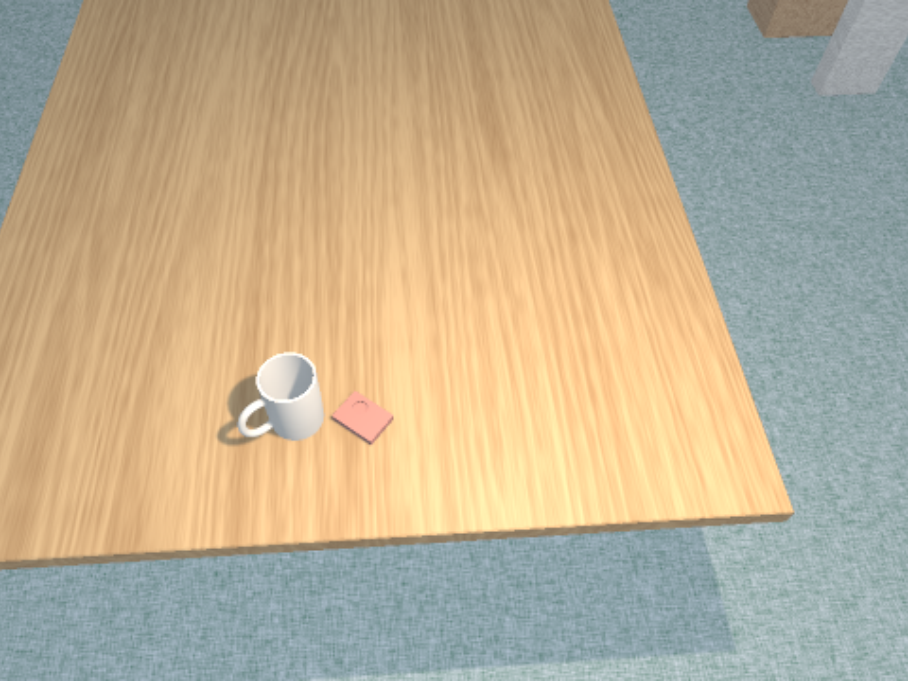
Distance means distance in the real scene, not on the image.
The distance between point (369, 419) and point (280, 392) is 12.1 centimetres.
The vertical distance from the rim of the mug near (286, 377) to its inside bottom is 9.2 centimetres.
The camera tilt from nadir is 36°.
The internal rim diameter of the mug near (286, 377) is 6.5 centimetres.
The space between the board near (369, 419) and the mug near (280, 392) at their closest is 1.1 centimetres.
